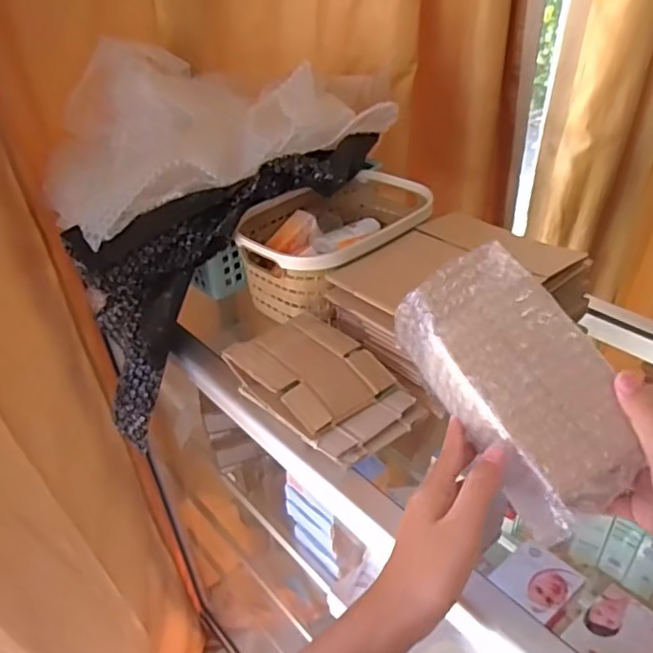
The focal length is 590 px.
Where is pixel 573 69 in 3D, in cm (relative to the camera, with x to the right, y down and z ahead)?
(44.9, -46.4, 113.1)

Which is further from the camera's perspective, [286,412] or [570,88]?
[570,88]

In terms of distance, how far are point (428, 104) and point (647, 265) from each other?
3.011 ft

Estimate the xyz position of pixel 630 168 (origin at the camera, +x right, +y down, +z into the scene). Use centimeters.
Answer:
(60.8, -31.1, 123.0)

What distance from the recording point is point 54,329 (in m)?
0.772

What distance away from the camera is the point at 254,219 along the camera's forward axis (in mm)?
689

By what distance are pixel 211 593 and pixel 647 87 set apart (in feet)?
4.504

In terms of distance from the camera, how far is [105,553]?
89.9cm

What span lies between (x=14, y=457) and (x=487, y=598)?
561mm

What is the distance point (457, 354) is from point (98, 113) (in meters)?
0.571

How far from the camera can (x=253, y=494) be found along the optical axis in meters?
0.779

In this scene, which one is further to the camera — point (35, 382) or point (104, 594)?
point (104, 594)

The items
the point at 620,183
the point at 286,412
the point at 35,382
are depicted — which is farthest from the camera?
the point at 620,183

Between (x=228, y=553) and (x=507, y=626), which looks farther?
(x=228, y=553)

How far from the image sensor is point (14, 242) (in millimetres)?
682

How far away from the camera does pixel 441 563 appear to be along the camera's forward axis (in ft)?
1.088

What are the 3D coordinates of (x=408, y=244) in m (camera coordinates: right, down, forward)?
(0.084, -0.083, 0.621)

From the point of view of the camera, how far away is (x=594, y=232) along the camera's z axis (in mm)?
1290

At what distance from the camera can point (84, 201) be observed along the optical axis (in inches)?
26.93

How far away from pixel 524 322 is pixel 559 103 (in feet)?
3.084

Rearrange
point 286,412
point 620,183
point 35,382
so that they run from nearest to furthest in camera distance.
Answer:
point 286,412 → point 35,382 → point 620,183

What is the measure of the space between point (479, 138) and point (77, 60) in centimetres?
57.9

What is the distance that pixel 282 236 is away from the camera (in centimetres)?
70.4
